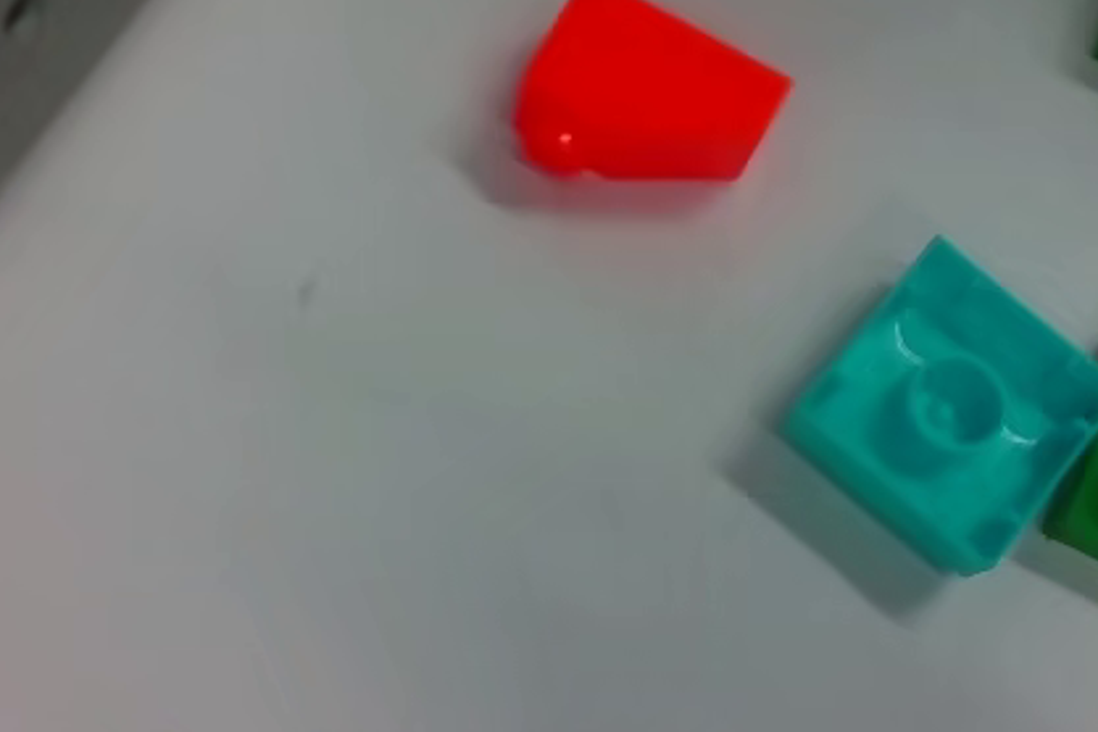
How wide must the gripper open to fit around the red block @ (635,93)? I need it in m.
~0.023 m
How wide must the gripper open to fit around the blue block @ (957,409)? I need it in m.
~0.031 m
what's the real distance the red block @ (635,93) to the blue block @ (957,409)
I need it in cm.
~5.9 cm
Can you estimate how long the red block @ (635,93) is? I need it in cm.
~3.2 cm
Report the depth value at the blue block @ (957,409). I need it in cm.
~20.9 cm
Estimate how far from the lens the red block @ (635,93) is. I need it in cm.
~20.9 cm
